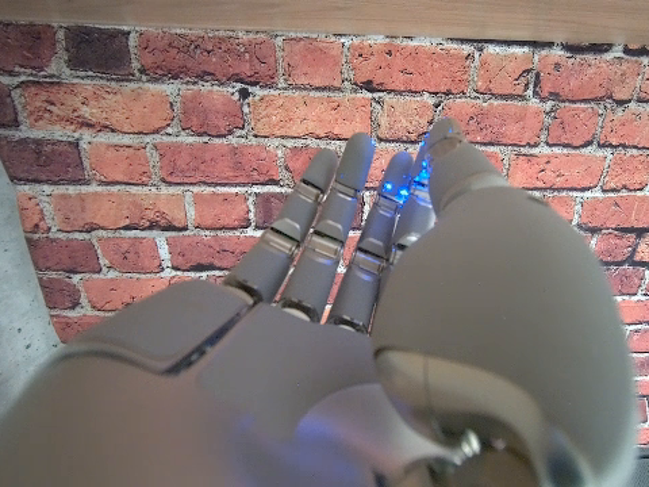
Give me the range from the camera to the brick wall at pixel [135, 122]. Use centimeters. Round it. 50 cm
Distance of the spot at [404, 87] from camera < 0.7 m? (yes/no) Yes
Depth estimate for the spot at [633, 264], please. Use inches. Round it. 21 in
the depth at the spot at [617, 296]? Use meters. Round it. 0.55 m
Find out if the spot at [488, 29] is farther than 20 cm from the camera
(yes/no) Yes
